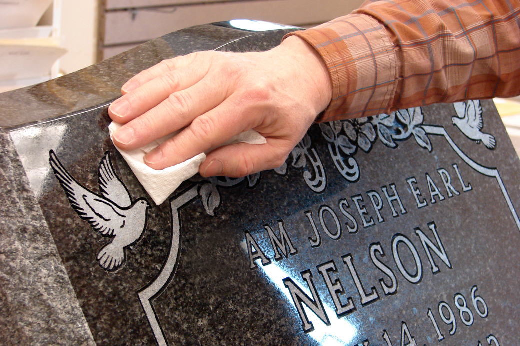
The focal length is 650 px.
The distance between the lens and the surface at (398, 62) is 0.594 meters.
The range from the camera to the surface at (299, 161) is 0.625 meters.
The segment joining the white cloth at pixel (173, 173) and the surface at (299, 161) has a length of 0.167 meters.
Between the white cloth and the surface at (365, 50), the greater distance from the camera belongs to the surface at (365, 50).
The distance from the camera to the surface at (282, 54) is 0.560 meters.
